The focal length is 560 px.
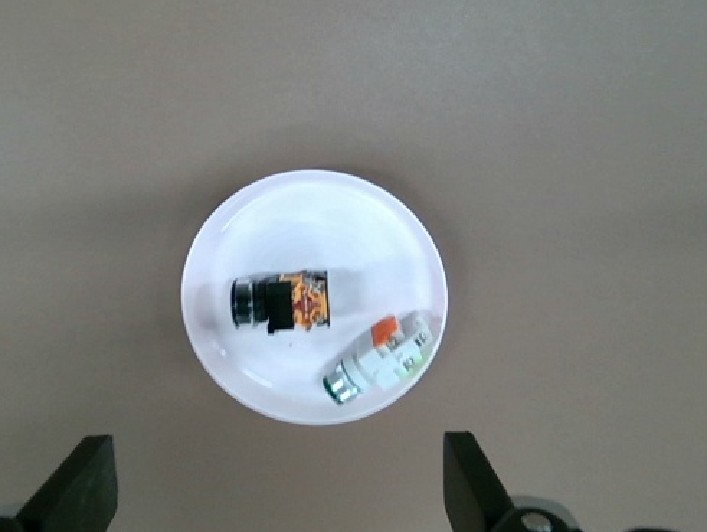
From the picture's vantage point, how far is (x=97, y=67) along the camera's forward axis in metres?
0.361

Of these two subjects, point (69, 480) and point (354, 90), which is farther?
point (354, 90)

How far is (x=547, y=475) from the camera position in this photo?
1.465 feet

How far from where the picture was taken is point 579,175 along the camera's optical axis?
0.386 m

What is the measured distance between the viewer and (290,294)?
1.239 ft

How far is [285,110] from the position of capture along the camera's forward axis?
0.371 m

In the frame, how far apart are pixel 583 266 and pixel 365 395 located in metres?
0.180

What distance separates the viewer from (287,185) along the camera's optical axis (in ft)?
1.238

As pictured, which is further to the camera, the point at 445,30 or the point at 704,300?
the point at 704,300

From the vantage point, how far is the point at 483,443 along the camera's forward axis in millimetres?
439

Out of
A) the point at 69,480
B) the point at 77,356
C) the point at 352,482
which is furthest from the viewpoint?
the point at 352,482

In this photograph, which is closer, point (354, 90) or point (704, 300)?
point (354, 90)

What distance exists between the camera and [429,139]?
14.89 inches

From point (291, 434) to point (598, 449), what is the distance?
0.234m

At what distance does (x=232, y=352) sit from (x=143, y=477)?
0.137 m

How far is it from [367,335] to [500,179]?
142mm

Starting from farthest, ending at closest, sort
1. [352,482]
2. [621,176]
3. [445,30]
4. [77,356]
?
[352,482]
[77,356]
[621,176]
[445,30]

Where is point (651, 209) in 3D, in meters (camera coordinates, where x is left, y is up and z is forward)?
(-0.204, 0.039, 0.393)

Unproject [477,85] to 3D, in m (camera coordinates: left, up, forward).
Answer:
(-0.082, 0.119, 0.370)

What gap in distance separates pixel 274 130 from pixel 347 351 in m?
0.165

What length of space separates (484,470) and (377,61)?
0.974ft

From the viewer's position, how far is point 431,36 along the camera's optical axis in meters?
0.361

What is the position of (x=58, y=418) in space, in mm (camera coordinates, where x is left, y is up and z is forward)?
(234, -121, 429)
